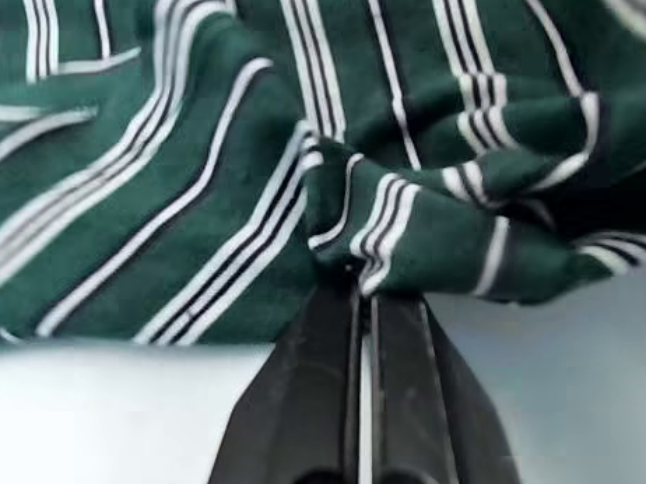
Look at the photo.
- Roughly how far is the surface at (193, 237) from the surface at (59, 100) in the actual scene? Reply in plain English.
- It's about 64 mm.
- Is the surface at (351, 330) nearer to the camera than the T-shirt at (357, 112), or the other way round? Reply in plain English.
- Closer: the surface at (351, 330)
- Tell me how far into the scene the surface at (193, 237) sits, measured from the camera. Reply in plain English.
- Its depth is about 104 mm.
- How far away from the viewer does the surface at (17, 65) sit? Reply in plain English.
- Roughly 135 mm.
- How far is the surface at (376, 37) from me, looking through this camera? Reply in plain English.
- The camera is 108 mm from the surface at (376, 37).
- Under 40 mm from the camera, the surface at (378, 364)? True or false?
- False.
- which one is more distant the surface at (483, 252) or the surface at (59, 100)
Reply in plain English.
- The surface at (59, 100) is the farther one.
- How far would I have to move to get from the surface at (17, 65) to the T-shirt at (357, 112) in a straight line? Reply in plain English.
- Just about 109 mm.
